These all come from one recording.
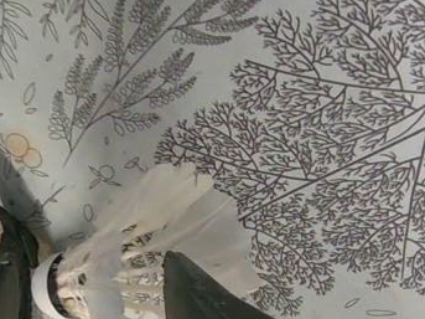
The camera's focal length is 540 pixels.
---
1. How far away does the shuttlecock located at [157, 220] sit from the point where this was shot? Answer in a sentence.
The distance from the camera to the shuttlecock located at [157, 220] is 17.5 cm.
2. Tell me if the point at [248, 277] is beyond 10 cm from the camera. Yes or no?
Yes.
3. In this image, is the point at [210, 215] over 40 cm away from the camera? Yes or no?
No.
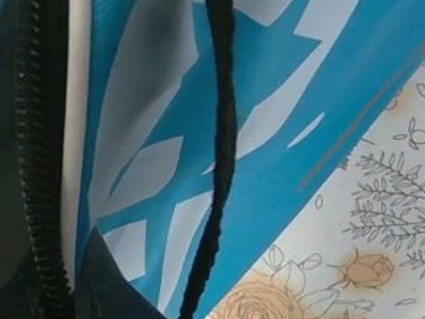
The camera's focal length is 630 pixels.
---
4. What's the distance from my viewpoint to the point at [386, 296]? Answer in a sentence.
In this image, the depth of the point at [386, 296] is roughly 30.8 cm.
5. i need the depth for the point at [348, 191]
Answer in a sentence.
Looking through the camera, the point at [348, 191] is about 29.4 cm away.
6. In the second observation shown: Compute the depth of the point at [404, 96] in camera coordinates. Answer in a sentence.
The scene depth at the point at [404, 96] is 27.9 cm.
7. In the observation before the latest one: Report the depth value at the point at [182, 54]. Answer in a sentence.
Along the camera's viewing axis, the point at [182, 54] is 17.3 cm out.
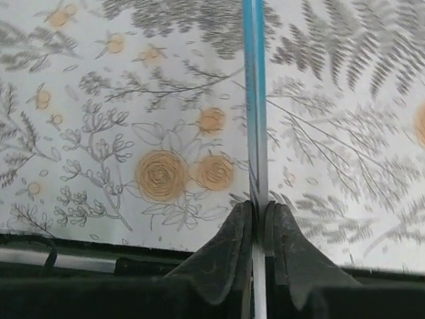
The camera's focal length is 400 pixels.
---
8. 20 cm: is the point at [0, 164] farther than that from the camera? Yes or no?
Yes.
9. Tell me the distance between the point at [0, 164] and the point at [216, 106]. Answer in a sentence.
The vector from the point at [0, 164] to the point at [216, 106] has a length of 17.0 cm.
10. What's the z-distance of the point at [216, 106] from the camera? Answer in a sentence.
Seen from the camera, the point at [216, 106] lies at a depth of 30.1 cm.
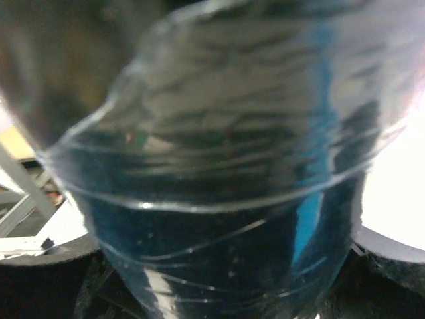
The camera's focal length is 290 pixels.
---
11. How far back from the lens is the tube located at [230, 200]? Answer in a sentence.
Along the camera's viewing axis, the tube located at [230, 200] is 6.0 cm out.
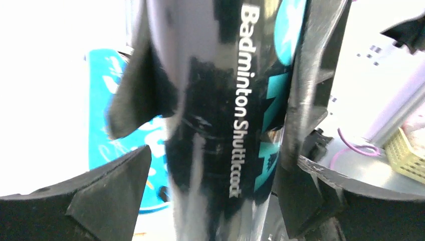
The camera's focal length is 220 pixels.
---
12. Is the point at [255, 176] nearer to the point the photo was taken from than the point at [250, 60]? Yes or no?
No.
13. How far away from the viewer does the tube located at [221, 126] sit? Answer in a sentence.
In camera coordinates, the tube located at [221, 126] has a depth of 8.4 cm.
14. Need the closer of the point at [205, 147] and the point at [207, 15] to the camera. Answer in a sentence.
When the point at [205, 147] and the point at [207, 15] are compared by distance to the camera, the closer is the point at [207, 15].
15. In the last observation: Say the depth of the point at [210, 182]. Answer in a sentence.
The z-distance from the camera to the point at [210, 182] is 9.5 cm.
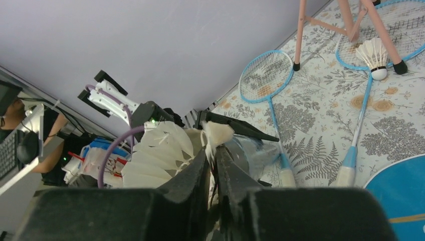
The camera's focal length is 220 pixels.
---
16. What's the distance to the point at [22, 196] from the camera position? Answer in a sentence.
The range from the camera to the point at [22, 196] is 196.6 cm.
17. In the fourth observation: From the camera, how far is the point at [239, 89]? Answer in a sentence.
The depth of the point at [239, 89] is 5.1 cm.
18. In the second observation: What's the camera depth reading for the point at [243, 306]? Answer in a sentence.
The point at [243, 306] is at a depth of 31.7 cm.
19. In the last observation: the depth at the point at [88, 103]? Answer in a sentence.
The point at [88, 103] is at a depth of 54.4 cm.
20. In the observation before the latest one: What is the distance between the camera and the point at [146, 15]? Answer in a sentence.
Along the camera's viewing axis, the point at [146, 15] is 10.3 cm out.
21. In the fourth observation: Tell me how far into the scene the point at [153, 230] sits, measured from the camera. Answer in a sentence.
The image puts the point at [153, 230] at a depth of 6.3 cm.
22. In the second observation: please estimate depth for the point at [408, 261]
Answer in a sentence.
The camera sees the point at [408, 261] at a depth of 30.1 cm.
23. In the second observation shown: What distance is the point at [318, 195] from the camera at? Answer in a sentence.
The range from the camera to the point at [318, 195] is 29.6 cm.
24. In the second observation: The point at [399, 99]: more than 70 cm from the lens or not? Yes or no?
No.
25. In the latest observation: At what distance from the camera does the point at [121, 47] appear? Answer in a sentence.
The point at [121, 47] sits 69.6 cm from the camera.
